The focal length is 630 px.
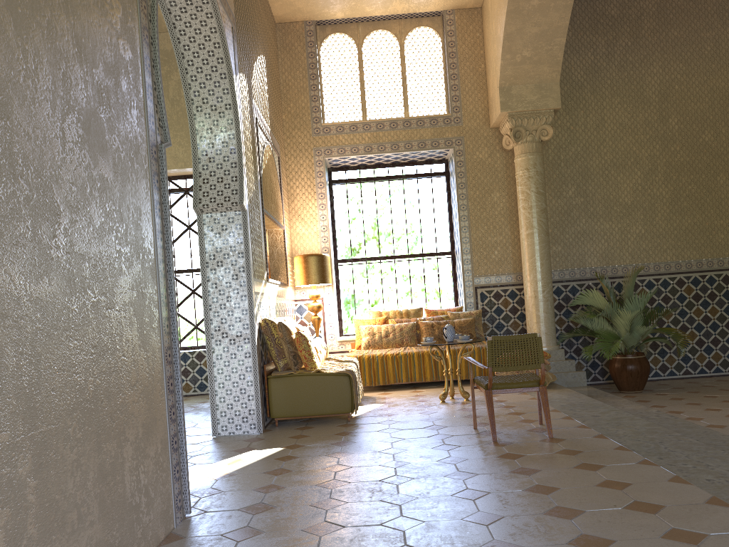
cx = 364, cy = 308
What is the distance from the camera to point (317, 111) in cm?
1373

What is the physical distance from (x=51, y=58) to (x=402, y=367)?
31.3ft

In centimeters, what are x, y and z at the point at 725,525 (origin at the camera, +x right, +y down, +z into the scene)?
(241, 145, 422)

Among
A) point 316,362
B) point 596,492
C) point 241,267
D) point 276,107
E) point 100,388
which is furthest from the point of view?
point 276,107

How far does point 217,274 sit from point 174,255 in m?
6.20

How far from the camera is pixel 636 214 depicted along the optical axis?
1363cm

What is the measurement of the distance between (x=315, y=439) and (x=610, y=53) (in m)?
10.9

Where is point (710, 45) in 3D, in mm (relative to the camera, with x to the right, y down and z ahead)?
(7482, -5690, 13618)

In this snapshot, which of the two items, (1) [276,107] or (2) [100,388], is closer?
(2) [100,388]

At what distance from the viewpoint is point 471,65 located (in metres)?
13.7

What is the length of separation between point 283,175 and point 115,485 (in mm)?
10069

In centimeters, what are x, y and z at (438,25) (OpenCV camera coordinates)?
(163, -625, 1395)

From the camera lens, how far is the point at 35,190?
3.23m

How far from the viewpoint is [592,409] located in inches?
348

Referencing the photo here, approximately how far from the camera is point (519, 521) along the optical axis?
4567mm

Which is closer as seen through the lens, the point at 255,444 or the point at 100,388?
the point at 100,388

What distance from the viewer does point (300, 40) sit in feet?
45.1

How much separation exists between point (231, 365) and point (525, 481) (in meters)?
4.61

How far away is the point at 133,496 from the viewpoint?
4.21m

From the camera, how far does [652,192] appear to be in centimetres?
1363

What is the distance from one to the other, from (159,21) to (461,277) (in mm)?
8399

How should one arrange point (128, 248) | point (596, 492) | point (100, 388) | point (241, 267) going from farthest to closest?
point (241, 267) > point (596, 492) > point (128, 248) > point (100, 388)

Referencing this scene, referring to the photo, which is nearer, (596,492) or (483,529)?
(483,529)
